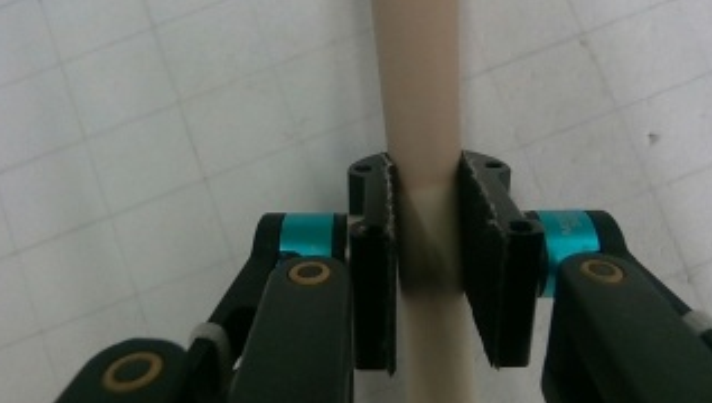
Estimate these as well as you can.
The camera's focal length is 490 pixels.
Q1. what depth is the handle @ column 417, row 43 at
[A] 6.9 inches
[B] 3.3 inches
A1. B

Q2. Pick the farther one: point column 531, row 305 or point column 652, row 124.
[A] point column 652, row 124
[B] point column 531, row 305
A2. A

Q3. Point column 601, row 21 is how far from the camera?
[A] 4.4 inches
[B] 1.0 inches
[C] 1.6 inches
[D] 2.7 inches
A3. A

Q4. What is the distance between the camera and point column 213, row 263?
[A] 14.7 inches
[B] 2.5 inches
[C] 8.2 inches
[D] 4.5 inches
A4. D

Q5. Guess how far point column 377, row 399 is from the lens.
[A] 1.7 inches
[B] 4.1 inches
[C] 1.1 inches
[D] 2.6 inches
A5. B

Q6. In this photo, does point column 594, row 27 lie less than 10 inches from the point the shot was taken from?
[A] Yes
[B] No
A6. A

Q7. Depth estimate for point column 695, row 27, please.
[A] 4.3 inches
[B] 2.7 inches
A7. A

